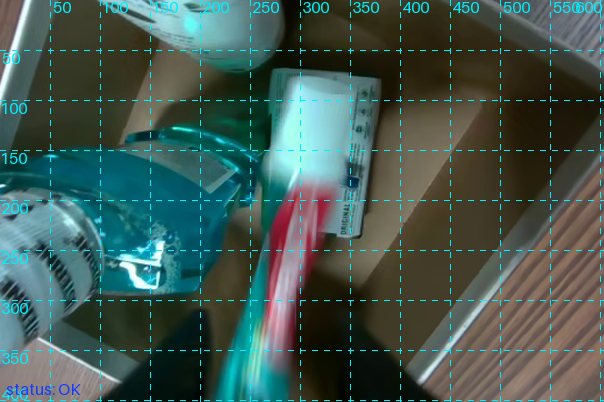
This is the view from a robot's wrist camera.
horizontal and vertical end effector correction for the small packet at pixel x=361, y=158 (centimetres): 5 to the right, 0 up
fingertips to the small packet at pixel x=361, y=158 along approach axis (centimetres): 11
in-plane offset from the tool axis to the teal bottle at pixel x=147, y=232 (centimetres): 3 to the left, 2 up
